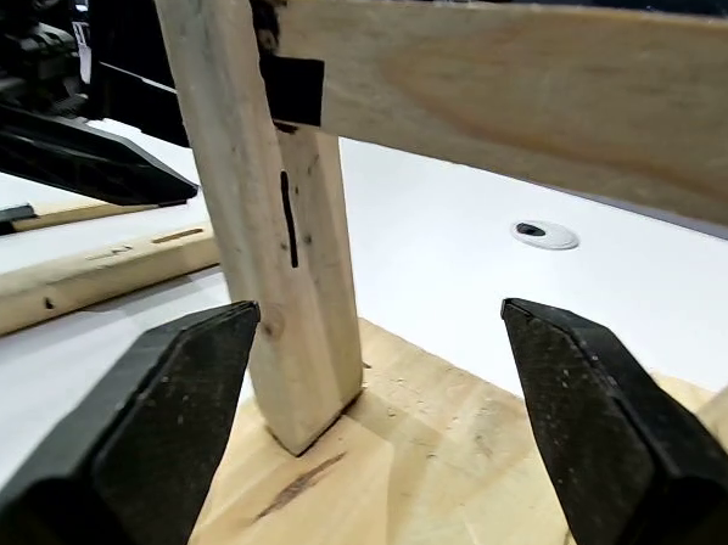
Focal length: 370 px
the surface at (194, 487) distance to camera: 7 centimetres.
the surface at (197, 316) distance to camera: 8 centimetres.
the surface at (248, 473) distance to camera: 13 centimetres.
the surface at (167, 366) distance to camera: 6 centimetres.
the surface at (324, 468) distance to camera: 13 centimetres.
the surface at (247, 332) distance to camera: 9 centimetres.
